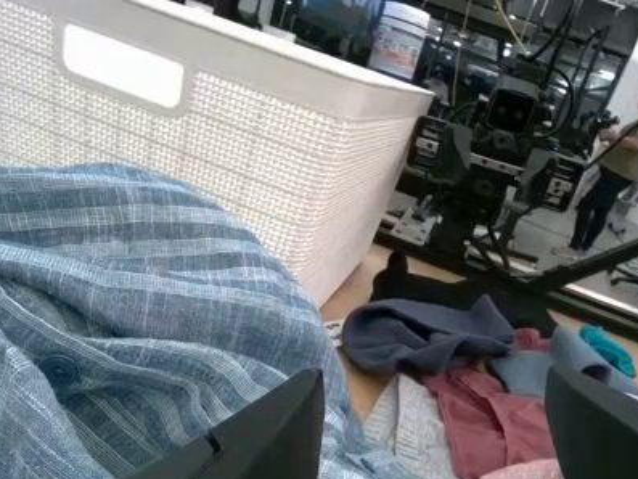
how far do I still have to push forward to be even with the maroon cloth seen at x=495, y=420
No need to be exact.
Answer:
It's 24 cm.
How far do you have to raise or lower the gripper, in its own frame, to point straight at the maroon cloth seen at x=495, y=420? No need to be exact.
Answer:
In gripper coordinates, the vertical correction needed to align with the maroon cloth seen at x=495, y=420 is 17 cm down.
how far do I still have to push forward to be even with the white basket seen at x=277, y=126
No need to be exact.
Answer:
It's 22 cm.
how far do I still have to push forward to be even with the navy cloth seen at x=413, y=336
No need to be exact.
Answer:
It's 32 cm.
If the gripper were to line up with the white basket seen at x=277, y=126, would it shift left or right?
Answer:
My answer: left.
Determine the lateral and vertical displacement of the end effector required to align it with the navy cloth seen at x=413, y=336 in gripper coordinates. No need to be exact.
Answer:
To center the navy cloth seen at x=413, y=336 on the tool axis, the gripper moves 2 cm to the right and 13 cm down.
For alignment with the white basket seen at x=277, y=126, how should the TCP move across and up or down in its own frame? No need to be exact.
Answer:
Move 7 cm to the left and 4 cm up.
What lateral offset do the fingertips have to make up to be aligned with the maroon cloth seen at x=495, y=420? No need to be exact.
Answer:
About 7 cm to the right, I think.
